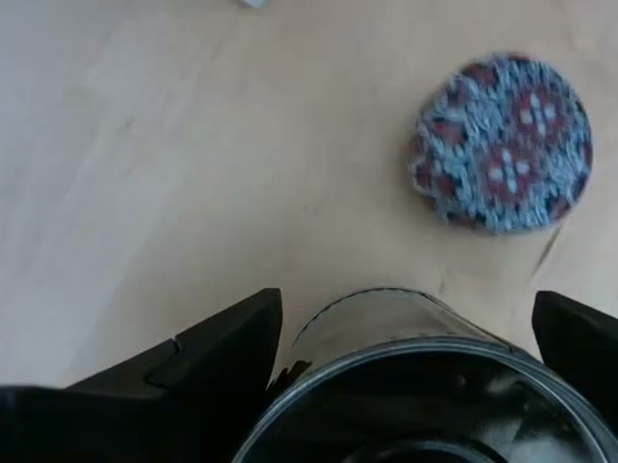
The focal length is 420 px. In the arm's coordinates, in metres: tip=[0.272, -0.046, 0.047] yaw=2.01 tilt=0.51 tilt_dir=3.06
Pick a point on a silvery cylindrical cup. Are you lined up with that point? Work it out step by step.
Silvery cylindrical cup: at (429, 378)
Spot straight below the gripper: (358, 297)
Gap right in the image: about -0.006 m (measured parallel to the ground, though from here the point appears right of the landing spot)
Gap up in the image: about -0.011 m
Image right, in the arm's axes = (cos(yaw), sin(yaw)) = (cos(2.01), sin(2.01)) = (-0.425, 0.905)
Image up, in the arm's axes = (-sin(yaw), cos(yaw)) = (-0.905, -0.425)
Move = gap right * image right + gap up * image up = -0.006 * (-0.425, 0.905) + (-0.011) * (-0.905, -0.425) = (0.013, -0.001) m
New position = tip + move = (0.272, -0.046) + (0.013, -0.001) = (0.285, -0.047) m
Distance to move = sqrt(0.013^2 + (-0.001)^2) = 0.013 m
Lined up (within 0.02 m)? 0.013 < 0.02, so yes
